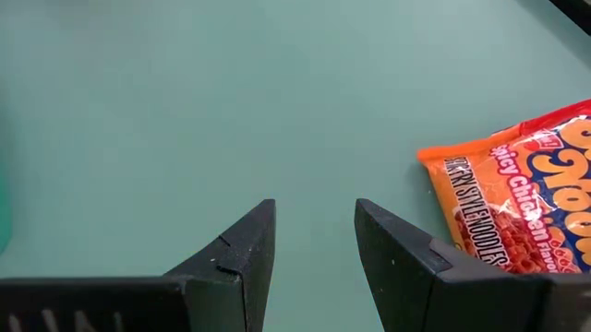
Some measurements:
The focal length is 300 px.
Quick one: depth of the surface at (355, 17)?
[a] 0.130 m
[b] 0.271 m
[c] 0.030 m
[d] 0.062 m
b
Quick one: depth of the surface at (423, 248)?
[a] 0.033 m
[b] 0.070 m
b
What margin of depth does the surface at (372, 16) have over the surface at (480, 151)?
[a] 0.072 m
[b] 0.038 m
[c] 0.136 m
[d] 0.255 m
a
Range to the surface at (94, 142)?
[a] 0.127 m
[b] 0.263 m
b
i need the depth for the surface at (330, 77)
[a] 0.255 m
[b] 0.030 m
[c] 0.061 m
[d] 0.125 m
a
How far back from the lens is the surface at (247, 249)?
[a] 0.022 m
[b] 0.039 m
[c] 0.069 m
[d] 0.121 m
c
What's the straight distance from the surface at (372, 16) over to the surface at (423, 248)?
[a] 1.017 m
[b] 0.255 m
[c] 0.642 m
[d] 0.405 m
b
